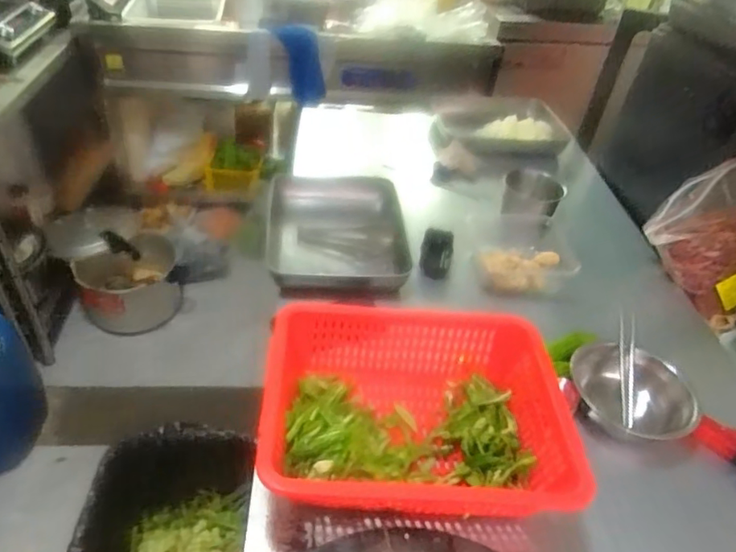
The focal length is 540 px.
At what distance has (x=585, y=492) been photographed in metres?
0.545

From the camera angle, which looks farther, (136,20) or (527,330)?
(136,20)

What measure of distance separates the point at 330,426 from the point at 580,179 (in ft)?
2.995

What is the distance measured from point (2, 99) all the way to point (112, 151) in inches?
23.51

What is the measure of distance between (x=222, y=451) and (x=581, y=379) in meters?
0.638

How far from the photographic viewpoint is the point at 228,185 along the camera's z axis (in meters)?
2.277

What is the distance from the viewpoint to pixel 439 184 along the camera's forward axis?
1.189 m

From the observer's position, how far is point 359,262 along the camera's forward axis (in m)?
0.931

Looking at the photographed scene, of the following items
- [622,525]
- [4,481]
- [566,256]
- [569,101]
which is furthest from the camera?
[569,101]

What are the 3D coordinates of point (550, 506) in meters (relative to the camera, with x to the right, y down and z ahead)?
(0.176, 0.224, 0.540)

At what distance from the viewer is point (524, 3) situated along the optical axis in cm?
193.7

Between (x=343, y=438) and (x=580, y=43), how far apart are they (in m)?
1.777

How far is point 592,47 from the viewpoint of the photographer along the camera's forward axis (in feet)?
6.297

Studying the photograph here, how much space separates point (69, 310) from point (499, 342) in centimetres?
154.8

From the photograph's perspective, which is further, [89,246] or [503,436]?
[89,246]

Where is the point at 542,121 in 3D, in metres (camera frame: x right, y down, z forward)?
(0.439, -0.392, 1.406)

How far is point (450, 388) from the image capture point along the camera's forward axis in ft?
2.402

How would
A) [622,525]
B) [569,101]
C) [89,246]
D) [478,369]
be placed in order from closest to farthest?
[622,525] → [478,369] → [89,246] → [569,101]

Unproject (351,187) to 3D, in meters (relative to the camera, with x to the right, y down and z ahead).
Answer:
(-0.034, -0.178, 1.091)

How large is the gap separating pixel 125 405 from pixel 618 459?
1456mm

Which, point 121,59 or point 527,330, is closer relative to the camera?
point 527,330

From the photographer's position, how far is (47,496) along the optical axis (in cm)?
142.9

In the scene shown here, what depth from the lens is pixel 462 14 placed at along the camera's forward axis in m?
1.919
